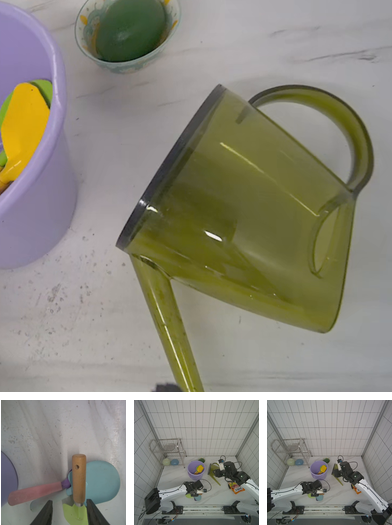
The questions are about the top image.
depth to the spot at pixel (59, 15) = 19.3in
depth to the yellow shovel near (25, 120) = 11.2in
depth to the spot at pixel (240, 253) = 12.0in
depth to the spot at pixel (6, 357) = 12.9in
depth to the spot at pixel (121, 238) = 12.1in
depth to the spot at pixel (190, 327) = 14.3in
